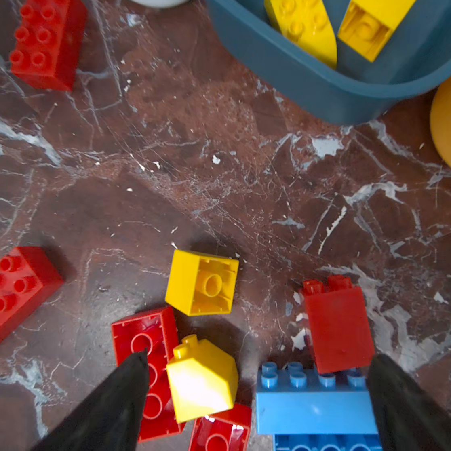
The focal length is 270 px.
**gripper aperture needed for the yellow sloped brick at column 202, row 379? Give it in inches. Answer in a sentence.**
The true width of the yellow sloped brick at column 202, row 379 is 1.5 in.

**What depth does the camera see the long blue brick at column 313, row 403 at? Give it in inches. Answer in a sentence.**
The z-distance from the camera to the long blue brick at column 313, row 403 is 5.7 in.

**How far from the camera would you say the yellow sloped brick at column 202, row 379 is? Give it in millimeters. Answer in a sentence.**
The estimated depth of the yellow sloped brick at column 202, row 379 from the camera is 150 mm.

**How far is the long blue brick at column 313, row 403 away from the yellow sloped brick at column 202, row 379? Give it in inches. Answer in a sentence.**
From the long blue brick at column 313, row 403 to the yellow sloped brick at column 202, row 379 it is 2.4 in.

